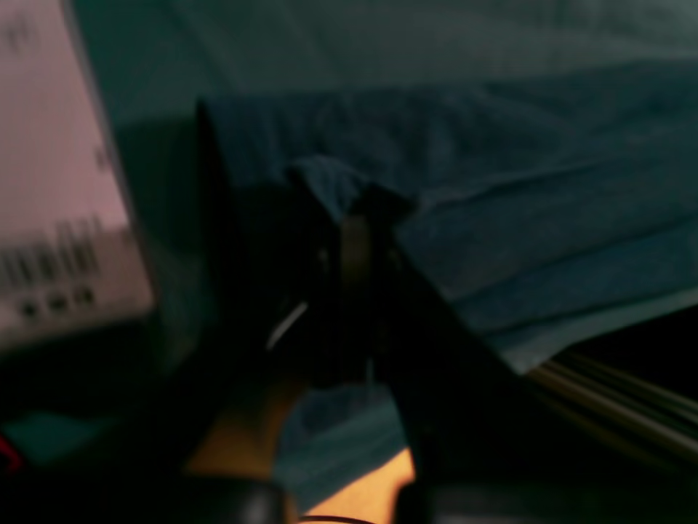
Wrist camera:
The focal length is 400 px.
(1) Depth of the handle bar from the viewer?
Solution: can't see any handle bar
(2) I need to know which is nearer the camera, the surface at (x=167, y=335) or the white barcode label.
Solution: the white barcode label
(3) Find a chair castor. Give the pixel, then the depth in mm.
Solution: chair castor not visible
